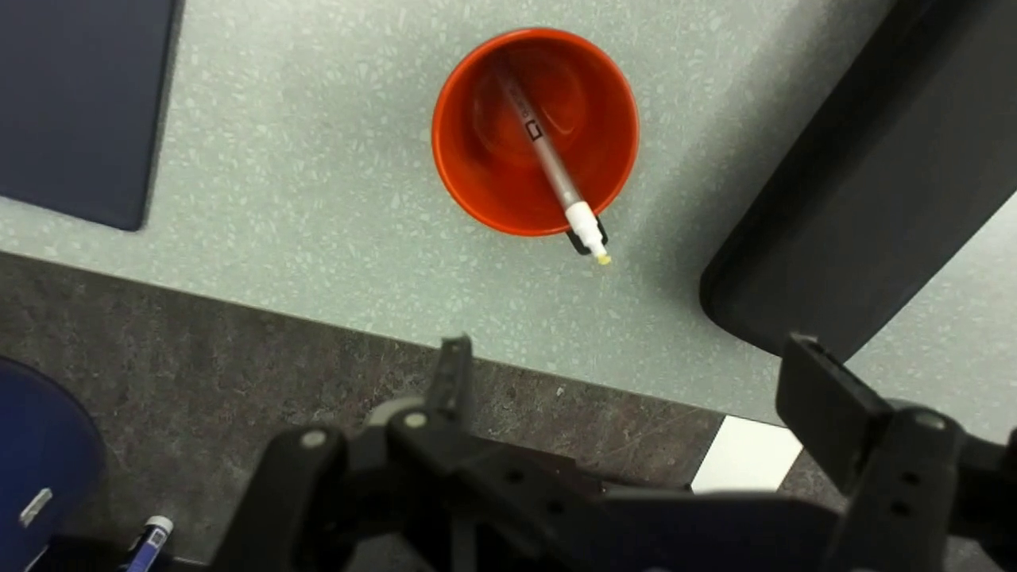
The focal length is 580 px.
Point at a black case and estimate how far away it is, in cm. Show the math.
Pixel: (857, 190)
Edge pixels: (811, 122), (970, 238)
Size in pixels = √((970 − 811)² + (238 − 122)²) = 197 px
Real size ≈ 9.9 cm
Depth = focal length × real size ÷ size in pixels = 580 × 9.9 ÷ 197 = 29.1 cm
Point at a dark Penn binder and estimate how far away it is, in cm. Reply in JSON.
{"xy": [79, 103], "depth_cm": 31.3}
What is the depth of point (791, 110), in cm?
33.0
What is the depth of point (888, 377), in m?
0.419
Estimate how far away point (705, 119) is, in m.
0.331
